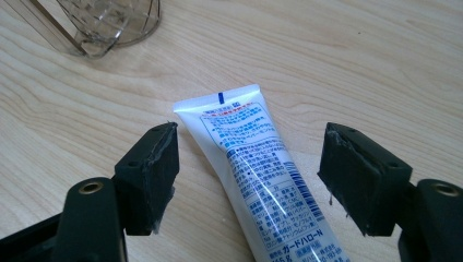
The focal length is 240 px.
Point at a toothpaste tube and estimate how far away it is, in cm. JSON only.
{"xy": [225, 117], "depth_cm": 14.8}
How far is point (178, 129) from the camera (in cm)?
16.1
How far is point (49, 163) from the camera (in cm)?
14.8
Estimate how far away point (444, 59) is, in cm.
19.9
